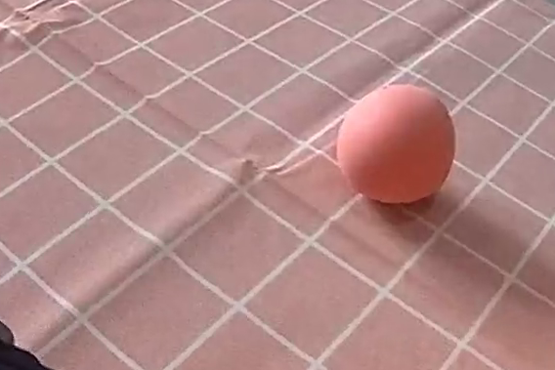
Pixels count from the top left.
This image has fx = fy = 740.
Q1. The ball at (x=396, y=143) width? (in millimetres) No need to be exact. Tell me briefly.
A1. roughly 51 mm

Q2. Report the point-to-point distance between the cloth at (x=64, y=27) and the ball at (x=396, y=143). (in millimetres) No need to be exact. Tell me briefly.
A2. Somewhere around 204 mm.

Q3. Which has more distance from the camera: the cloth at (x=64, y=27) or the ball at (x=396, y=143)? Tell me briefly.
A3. The cloth is deeper.

